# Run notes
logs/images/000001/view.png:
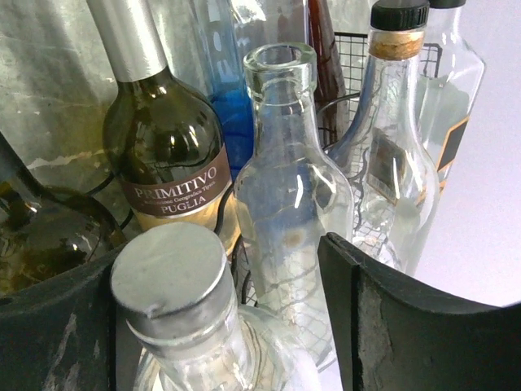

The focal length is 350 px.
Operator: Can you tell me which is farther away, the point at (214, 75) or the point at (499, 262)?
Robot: point at (499, 262)
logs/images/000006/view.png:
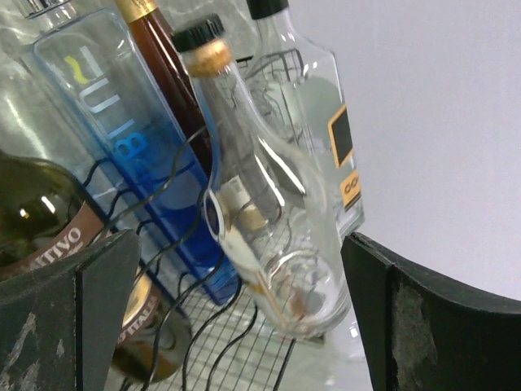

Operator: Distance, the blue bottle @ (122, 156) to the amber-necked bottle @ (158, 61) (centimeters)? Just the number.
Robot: 8.9
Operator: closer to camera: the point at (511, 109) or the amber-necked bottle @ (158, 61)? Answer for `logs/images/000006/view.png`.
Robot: amber-necked bottle @ (158, 61)
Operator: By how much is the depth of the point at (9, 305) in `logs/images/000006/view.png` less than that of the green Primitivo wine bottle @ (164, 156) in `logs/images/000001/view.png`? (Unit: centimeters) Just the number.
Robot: 12.5
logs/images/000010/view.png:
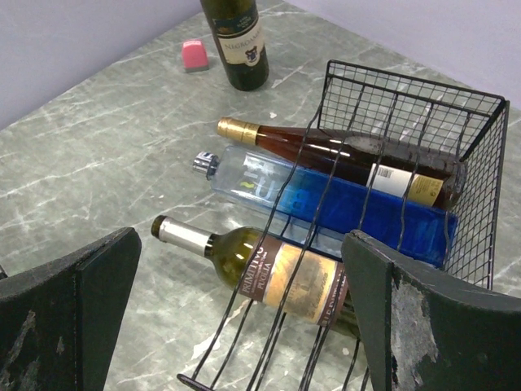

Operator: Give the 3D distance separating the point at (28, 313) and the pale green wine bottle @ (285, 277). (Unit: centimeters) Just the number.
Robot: 28.6
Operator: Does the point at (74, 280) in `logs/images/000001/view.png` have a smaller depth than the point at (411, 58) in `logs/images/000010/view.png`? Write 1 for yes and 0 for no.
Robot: 1
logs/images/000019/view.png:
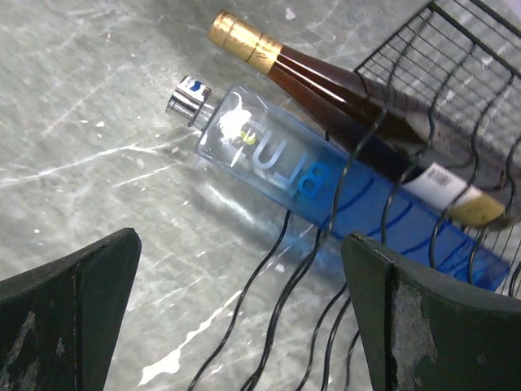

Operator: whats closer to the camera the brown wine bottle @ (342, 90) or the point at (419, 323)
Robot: point at (419, 323)
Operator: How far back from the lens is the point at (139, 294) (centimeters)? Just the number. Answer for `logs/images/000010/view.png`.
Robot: 42.5
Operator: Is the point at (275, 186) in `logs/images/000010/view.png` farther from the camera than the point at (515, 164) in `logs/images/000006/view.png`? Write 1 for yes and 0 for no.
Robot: 0
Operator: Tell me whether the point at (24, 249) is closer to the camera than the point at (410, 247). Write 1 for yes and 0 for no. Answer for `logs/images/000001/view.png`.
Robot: 1
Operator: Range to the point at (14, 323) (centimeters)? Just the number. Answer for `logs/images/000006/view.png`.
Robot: 7.1
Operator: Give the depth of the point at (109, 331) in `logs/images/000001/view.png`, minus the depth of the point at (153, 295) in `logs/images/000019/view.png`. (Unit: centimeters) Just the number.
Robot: -20.3
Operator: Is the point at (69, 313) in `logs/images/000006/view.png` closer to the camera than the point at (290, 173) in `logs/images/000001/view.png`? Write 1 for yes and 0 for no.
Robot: 1
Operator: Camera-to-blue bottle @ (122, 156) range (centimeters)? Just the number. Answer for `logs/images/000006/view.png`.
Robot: 29.1
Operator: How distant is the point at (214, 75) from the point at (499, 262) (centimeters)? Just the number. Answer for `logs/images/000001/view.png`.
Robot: 56.5
